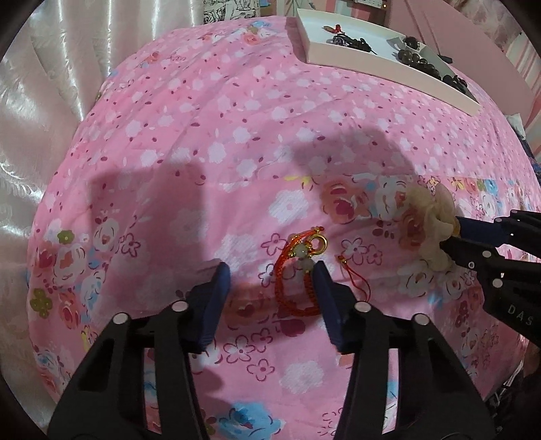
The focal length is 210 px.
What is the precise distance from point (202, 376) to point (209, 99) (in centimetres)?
20.4

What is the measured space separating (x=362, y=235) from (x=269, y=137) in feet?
0.335

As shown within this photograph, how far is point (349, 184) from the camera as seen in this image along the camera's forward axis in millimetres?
144

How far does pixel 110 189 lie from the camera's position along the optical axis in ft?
0.442

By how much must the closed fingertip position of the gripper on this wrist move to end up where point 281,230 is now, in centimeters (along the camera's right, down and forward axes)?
(0.7, -2.6, 0.1)

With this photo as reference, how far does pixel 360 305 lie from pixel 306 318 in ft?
0.151

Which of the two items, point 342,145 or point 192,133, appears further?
point 342,145

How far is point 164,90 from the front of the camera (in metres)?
0.154

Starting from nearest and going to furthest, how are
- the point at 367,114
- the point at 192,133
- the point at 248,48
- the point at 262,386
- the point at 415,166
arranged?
the point at 262,386
the point at 192,133
the point at 415,166
the point at 367,114
the point at 248,48

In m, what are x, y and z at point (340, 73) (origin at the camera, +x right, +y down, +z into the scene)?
(0.089, -0.179, 0.210)

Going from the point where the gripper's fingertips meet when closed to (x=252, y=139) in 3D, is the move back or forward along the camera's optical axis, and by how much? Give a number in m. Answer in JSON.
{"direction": "forward", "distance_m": 0.028}

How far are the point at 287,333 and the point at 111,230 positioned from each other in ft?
0.478

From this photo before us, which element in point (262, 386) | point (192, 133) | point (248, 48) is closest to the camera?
point (262, 386)

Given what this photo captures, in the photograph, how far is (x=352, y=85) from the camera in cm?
19.9

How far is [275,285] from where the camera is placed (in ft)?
0.391

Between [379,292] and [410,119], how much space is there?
0.636 ft

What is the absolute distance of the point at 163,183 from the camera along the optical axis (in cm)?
11.7

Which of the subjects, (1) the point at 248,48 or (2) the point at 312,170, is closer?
(2) the point at 312,170

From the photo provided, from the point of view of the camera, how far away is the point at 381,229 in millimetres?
131

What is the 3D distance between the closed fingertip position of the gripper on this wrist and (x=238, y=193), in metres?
0.055

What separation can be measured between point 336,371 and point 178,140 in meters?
0.185

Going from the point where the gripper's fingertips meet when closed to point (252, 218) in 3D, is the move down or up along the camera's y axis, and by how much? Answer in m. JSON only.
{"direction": "up", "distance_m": 0.033}

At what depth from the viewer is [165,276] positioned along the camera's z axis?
0.114 meters

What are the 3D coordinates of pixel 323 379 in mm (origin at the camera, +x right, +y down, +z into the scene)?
(33, 100, 97)

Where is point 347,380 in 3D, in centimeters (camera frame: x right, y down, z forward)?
(4.8, 10.4, 9.5)

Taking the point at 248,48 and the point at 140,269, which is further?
the point at 248,48

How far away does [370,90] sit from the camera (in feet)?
0.648
